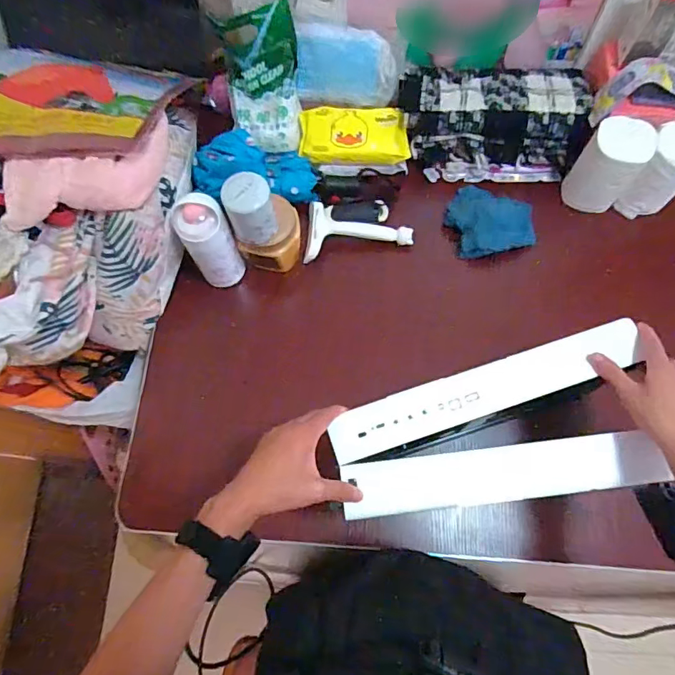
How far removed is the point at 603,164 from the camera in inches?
27.98

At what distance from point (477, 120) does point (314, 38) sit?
0.944ft

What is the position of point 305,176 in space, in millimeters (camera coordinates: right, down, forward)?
(-53, -269, 799)

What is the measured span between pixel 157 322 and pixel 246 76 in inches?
16.95

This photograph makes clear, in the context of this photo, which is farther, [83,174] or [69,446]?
[69,446]

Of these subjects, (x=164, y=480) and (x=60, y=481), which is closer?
(x=164, y=480)

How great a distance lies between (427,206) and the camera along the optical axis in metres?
0.836

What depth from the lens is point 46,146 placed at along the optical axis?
0.581 metres

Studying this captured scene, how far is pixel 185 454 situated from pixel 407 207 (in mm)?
551

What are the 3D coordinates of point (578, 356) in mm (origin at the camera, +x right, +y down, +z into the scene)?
(276, 22, 549)

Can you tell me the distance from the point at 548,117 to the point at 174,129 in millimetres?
583

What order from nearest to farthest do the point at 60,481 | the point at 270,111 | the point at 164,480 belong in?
the point at 164,480 → the point at 270,111 → the point at 60,481

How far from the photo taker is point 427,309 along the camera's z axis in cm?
82.3

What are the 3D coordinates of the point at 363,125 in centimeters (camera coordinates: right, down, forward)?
(4.3, -35.1, 79.3)

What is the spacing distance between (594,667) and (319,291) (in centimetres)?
64.3

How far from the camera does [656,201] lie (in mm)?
751

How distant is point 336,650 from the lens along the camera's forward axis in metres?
0.362

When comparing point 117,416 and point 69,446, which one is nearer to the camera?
point 117,416

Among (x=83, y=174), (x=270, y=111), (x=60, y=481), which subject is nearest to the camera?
(x=83, y=174)

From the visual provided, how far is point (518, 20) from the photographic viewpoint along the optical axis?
736 millimetres

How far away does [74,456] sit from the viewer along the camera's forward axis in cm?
149.3

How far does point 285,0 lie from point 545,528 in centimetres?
85.3

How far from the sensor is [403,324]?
830mm
